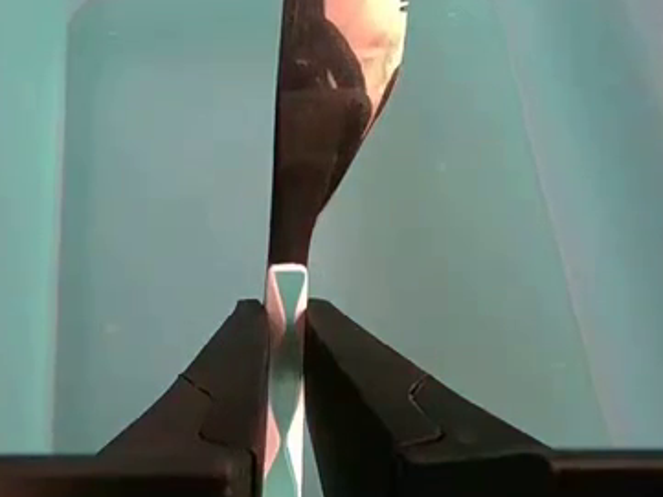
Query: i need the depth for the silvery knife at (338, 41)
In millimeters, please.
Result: Approximately 100 mm.
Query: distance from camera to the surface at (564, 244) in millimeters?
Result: Approximately 213 mm.
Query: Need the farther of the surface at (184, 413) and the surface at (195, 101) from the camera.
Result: The surface at (195, 101).
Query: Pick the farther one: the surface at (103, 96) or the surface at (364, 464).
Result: The surface at (103, 96).
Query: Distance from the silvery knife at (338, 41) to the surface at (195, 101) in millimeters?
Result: Approximately 128 mm.
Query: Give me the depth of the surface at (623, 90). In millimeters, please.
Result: Approximately 210 mm.
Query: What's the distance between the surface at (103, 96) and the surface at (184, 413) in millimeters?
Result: Approximately 178 mm.
